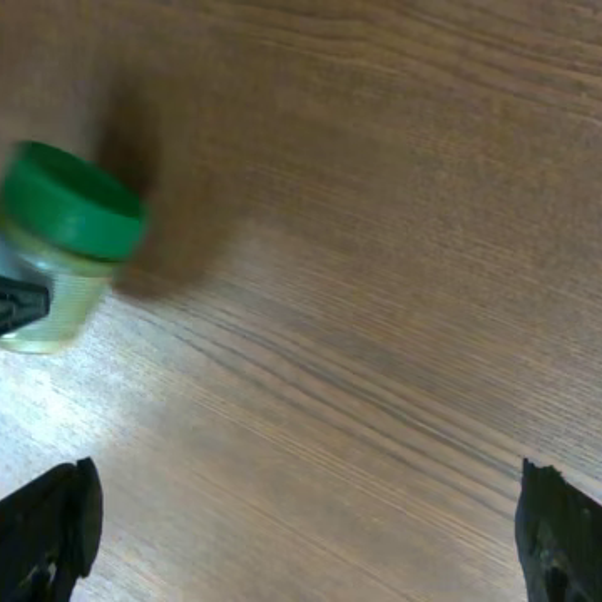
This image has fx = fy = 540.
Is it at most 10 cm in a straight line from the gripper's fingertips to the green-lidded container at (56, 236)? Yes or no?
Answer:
no
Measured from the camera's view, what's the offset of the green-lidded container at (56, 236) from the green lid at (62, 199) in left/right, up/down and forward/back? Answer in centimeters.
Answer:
left: 0.4 / down: 1.5 / forward: 0.3
